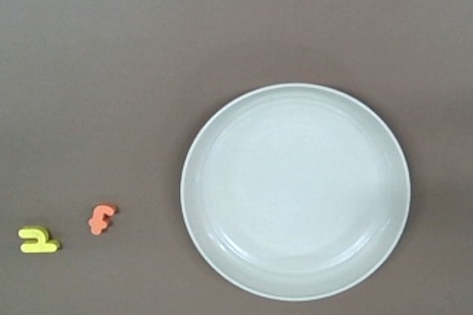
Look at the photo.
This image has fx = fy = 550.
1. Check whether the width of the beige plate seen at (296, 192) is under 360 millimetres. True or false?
True
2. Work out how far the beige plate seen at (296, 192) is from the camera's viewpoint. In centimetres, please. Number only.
49.6
